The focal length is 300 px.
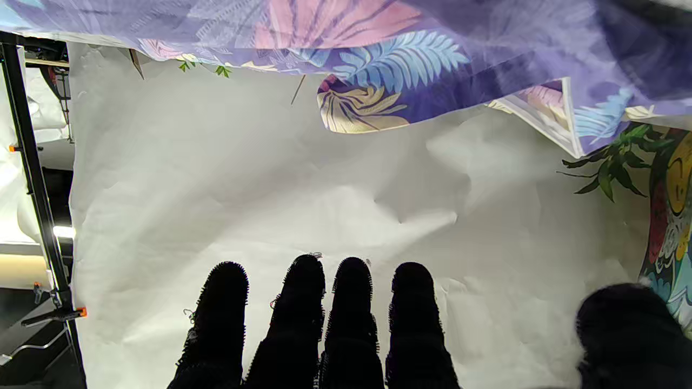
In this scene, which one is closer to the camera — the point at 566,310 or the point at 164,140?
the point at 164,140

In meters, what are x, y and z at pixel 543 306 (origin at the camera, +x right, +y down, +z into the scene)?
(0.632, 0.337, 0.905)

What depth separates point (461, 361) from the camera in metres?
0.886

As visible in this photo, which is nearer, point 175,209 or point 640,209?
point 175,209

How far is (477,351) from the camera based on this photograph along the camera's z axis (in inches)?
35.10

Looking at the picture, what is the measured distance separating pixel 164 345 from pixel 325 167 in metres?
0.600

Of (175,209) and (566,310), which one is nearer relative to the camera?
(175,209)

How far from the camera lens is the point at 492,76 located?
0.195m

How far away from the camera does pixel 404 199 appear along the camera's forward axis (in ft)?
2.631

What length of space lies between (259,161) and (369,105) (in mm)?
463

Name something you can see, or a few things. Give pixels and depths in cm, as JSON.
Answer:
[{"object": "pillowcase", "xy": [411, 60], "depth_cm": 21.0}]

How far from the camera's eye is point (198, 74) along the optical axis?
0.579 m

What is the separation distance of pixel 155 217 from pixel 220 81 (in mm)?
326

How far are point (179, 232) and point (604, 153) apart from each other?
3.969ft

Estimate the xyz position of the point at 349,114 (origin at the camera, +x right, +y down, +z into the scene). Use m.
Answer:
(0.009, -0.070, 0.250)

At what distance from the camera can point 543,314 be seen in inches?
35.73

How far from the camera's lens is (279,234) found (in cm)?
70.9

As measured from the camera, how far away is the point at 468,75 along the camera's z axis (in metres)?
0.202
